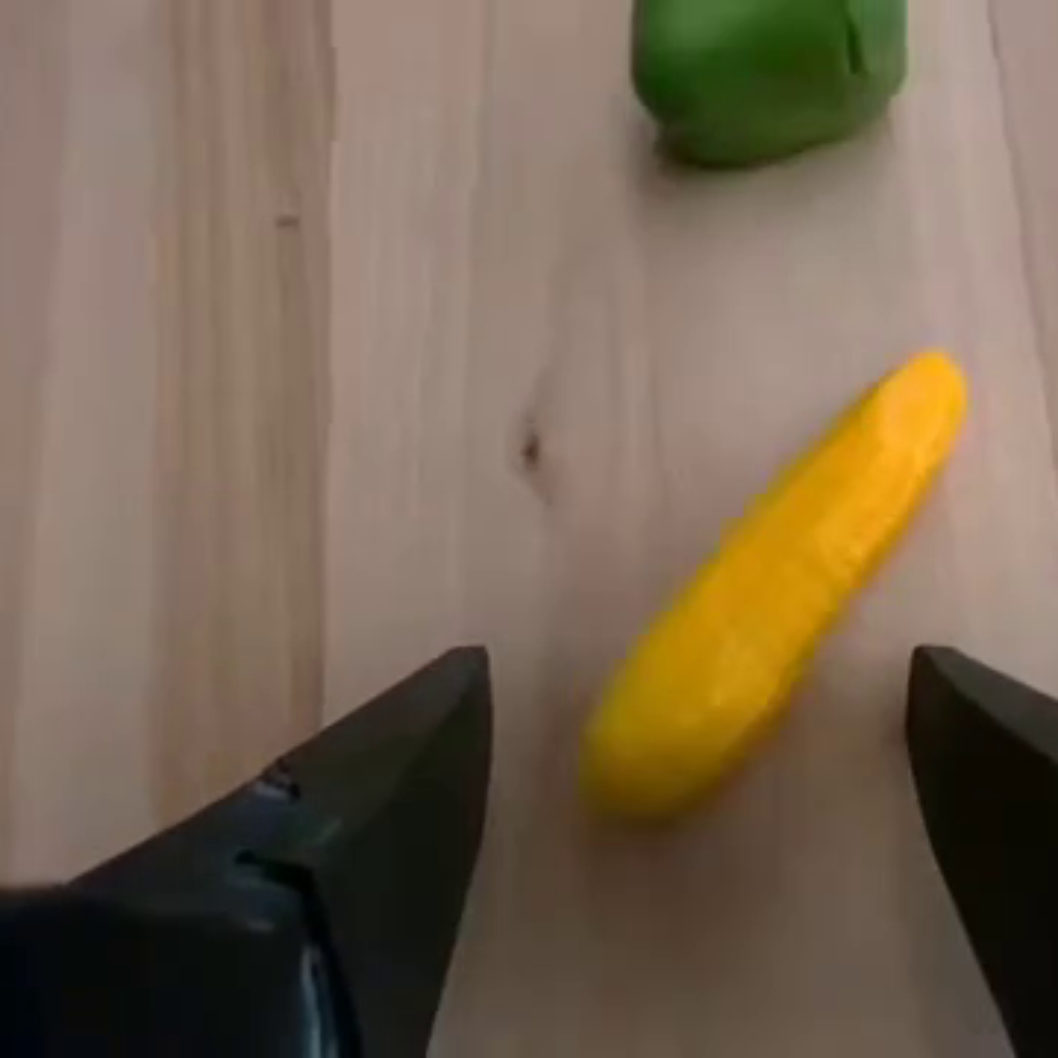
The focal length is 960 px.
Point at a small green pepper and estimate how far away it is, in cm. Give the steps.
Location: (765, 74)
Opposite edges: (636, 83), (900, 83)
Size in the image = 900 - 636 = 264 px
Actual size ~ 3.4 cm
Distance = focal length * actual size / size in the image = 960 * 3.4 / 264 = 12.4 cm
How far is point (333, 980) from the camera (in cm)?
5.8
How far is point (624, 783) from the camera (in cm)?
10.7
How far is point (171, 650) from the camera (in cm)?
14.0
